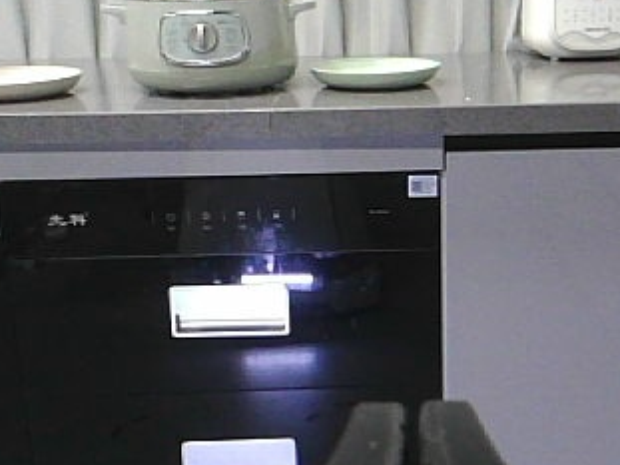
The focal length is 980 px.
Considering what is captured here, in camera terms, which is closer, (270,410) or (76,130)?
(76,130)

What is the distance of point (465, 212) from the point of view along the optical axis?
1.32 metres

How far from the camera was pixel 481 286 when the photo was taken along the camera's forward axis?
53.06 inches

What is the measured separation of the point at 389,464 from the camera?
0.10 metres

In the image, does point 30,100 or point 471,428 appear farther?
point 30,100

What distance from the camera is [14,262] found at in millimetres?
1373

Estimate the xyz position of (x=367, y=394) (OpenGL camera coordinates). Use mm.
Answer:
(84, -232, -1412)

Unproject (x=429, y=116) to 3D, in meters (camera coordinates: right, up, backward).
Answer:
(0.156, 0.151, -1.279)

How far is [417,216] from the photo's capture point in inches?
52.37

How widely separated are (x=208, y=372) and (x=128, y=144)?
1.116 ft

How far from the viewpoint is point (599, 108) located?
4.126 ft

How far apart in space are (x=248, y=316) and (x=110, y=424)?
258 millimetres

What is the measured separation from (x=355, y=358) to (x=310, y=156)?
0.976ft

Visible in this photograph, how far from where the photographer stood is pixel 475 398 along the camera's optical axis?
4.590ft

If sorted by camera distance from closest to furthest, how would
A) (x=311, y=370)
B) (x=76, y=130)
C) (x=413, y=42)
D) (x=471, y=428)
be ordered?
(x=471, y=428), (x=76, y=130), (x=311, y=370), (x=413, y=42)

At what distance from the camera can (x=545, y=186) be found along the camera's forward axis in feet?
4.26

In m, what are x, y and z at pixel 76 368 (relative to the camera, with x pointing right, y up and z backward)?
(-0.321, -0.189, -1.426)

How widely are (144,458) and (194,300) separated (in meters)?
0.26

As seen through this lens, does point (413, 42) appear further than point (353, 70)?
Yes

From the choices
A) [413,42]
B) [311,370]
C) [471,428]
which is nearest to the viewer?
[471,428]

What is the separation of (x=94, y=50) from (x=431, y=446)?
1874 millimetres

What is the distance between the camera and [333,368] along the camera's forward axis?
4.604 ft

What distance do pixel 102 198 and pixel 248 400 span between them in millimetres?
349
